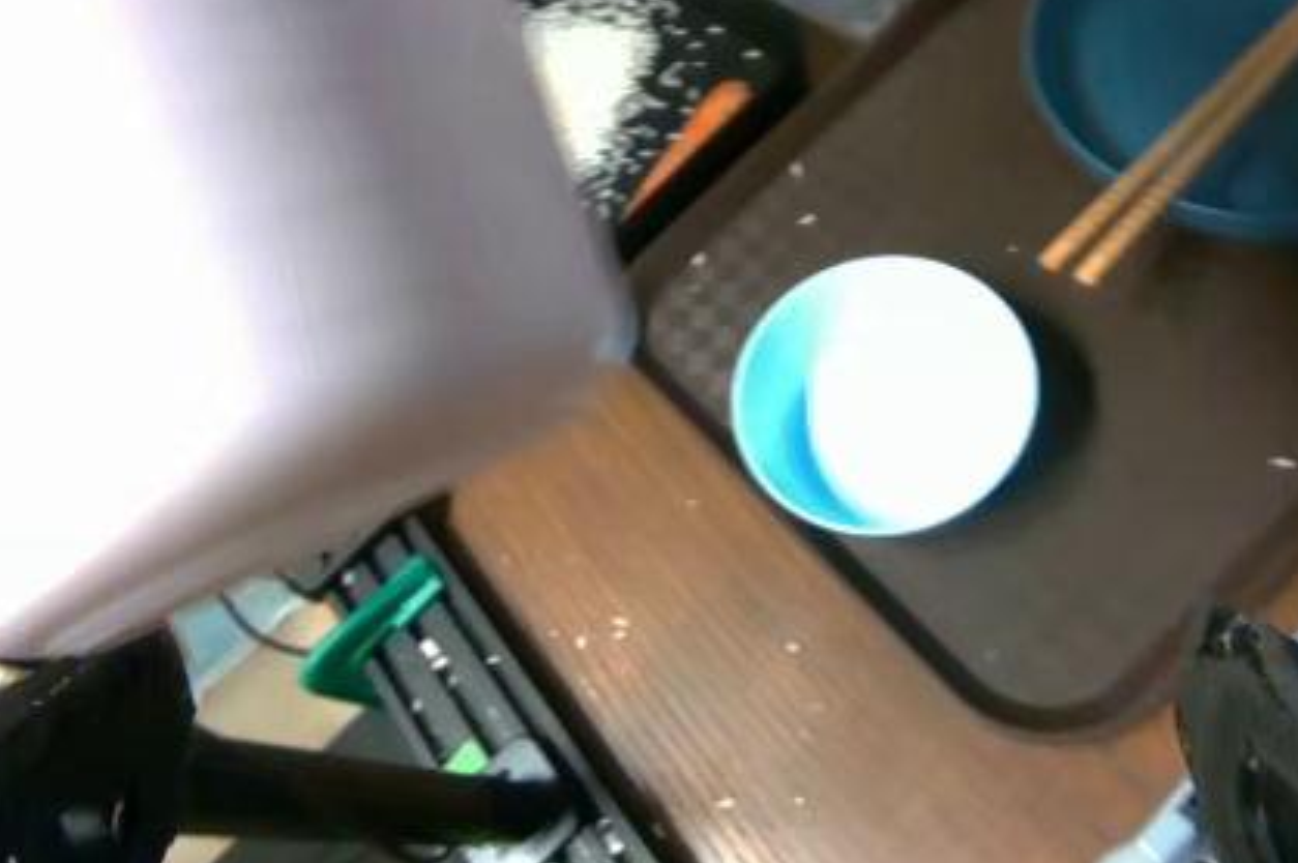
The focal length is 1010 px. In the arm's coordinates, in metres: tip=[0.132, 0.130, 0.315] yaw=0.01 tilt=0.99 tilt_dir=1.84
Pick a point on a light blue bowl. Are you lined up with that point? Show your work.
Light blue bowl: pixel (886, 389)
Spot straight below the gripper: (994, 843)
Gap right in the image ≈ -0.019 m
Gap up in the image ≈ 0.181 m
Image right, in the arm's axes = (cos(yaw), sin(yaw)) = (cos(0.01), sin(0.01)) = (1.000, 0.010)
Image up, in the arm's axes = (-sin(yaw), cos(yaw)) = (-0.010, 1.000)
Move = gap right * image right + gap up * image up = -0.019 * (1.000, 0.010) + 0.181 * (-0.010, 1.000) = (-0.021, 0.181) m
Goal = tip + move = (0.132, 0.130) + (-0.021, 0.181) = (0.111, 0.311) m
Length of the move = sqrt((-0.021)^2 + 0.181^2) = 0.182 m
Lined up (within 0.02 m)? 0.182 >= 0.02, so no
